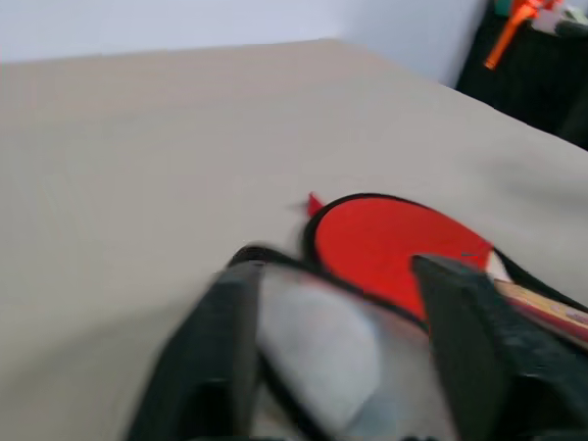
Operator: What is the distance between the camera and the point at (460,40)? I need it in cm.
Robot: about 111.3 centimeters
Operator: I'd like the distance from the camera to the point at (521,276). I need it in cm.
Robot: about 32.1 centimeters
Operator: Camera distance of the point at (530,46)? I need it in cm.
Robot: about 99.7 centimeters
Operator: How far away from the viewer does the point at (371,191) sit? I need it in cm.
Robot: about 39.5 centimeters
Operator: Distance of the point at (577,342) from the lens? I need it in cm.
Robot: about 26.2 centimeters
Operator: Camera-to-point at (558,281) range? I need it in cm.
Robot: about 34.2 centimeters
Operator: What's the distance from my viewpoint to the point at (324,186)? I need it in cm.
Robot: about 38.8 centimeters
